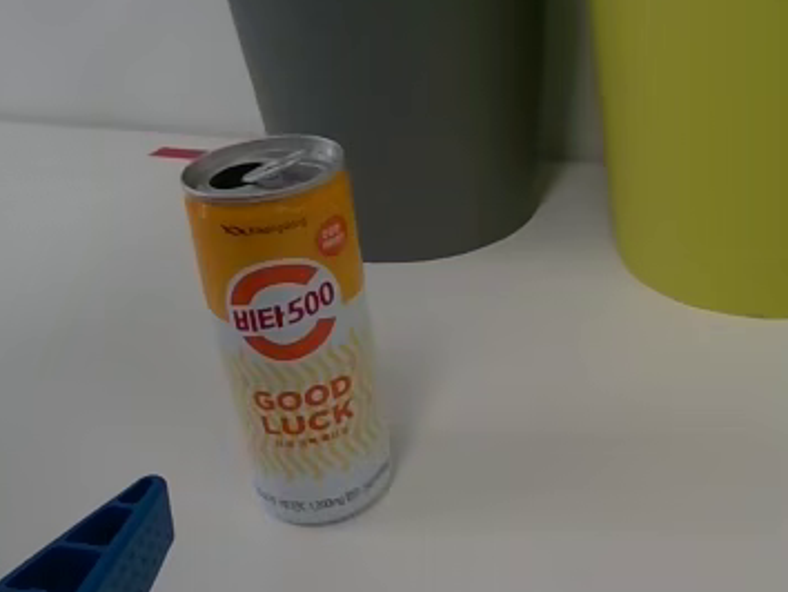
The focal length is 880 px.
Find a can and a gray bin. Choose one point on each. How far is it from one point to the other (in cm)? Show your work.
Can: at (292, 328), depth ≈ 27.7 cm
Gray bin: at (383, 27), depth ≈ 42.7 cm
Difference in the image plane ≈ 13.3 cm
Depth difference = 42.7 - 27.7 = 15.0 cm
Distance = √(difference in the image plane² + depth difference²) = √(13.3² + 15.0²) = 20.0 cm
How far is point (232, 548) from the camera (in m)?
0.312
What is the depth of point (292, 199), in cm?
26.0
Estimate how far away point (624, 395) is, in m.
0.379
